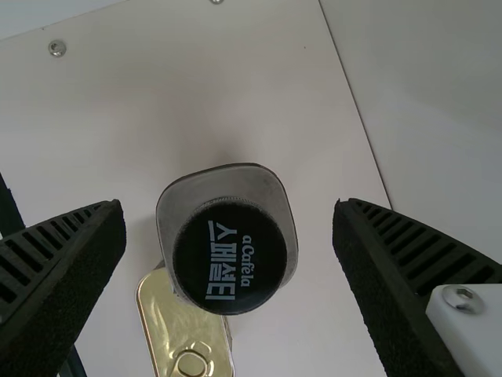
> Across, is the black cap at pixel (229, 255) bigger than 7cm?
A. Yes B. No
B. No
